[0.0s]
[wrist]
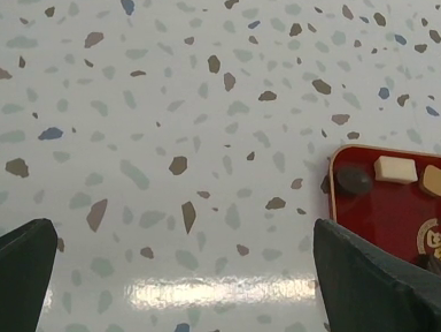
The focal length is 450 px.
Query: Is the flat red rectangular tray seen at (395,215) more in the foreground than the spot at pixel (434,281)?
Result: no
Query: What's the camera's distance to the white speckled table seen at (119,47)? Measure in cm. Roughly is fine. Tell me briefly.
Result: Roughly 41 centimeters.
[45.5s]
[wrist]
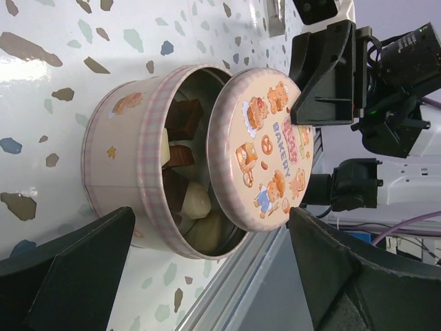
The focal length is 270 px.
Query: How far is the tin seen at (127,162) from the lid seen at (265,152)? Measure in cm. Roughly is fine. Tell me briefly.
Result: Estimated: 10 centimeters.
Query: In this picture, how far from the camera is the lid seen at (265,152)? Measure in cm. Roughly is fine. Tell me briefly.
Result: Approximately 20 centimeters.
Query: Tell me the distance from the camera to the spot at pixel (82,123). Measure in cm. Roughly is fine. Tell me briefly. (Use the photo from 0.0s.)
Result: Roughly 38 centimeters.
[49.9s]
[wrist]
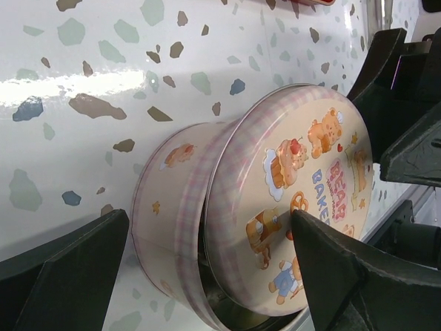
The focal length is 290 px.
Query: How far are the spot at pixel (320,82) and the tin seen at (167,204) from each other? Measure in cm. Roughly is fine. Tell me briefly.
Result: Just about 25 centimeters.
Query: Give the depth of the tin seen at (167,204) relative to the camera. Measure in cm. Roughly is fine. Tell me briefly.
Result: Approximately 15 centimeters.
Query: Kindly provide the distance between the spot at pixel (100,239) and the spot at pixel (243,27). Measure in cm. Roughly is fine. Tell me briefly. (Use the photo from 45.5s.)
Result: About 35 centimeters, straight-line.
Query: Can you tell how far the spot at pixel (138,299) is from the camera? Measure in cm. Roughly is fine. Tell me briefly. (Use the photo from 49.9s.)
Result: 18 centimeters or so.
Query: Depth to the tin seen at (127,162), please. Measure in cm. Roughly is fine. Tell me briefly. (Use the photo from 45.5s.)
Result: Around 14 centimeters.
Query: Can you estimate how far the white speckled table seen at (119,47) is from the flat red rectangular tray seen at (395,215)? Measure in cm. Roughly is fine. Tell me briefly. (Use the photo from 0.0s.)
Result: 30 centimeters or so.
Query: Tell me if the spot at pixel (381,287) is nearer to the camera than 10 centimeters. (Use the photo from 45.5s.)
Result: yes
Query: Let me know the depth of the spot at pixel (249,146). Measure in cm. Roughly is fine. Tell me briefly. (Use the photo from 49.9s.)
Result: Approximately 13 centimeters.
